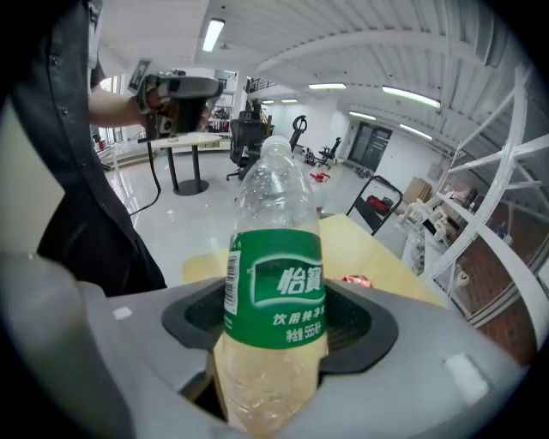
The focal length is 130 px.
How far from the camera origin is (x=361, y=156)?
571.9 centimetres

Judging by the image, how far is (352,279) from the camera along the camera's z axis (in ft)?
0.782

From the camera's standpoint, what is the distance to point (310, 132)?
5209mm

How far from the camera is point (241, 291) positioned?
0.063m

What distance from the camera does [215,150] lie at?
3690mm

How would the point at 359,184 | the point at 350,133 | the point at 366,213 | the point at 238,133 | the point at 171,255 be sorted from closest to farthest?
the point at 171,255 → the point at 366,213 → the point at 238,133 → the point at 359,184 → the point at 350,133

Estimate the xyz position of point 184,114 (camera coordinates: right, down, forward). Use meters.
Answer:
(-0.156, -0.171, 0.155)

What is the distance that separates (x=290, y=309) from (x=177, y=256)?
1341mm

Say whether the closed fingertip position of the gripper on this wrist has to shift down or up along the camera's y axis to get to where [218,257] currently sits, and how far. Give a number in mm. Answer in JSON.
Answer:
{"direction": "down", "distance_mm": 41}

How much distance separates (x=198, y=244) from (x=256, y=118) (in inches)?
68.97

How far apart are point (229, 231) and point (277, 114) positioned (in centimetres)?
740.7

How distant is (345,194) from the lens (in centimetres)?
300.0

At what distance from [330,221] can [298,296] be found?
46.8cm

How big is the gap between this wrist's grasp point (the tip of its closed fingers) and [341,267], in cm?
30.9

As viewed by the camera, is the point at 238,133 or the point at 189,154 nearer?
the point at 238,133

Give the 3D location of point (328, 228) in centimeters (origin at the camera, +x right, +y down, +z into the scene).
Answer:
(18.2, 4.4, 45.2)

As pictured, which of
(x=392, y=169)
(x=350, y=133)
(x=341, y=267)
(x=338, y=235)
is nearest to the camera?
(x=341, y=267)

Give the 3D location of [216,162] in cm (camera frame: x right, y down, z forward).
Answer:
(-150.4, -132.6, 287.0)

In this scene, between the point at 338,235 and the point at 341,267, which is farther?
the point at 338,235

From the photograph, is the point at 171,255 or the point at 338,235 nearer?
the point at 338,235

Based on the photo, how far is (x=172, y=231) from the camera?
115.8cm

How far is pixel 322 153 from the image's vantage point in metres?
4.316

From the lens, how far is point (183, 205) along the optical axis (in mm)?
1502

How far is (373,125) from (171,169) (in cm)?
786.0

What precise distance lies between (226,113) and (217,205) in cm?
319.6

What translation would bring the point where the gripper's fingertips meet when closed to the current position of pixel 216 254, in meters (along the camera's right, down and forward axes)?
(-0.137, 0.036, 0.175)

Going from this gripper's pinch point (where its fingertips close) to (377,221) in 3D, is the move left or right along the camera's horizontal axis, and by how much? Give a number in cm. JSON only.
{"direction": "right", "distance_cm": 93.0}
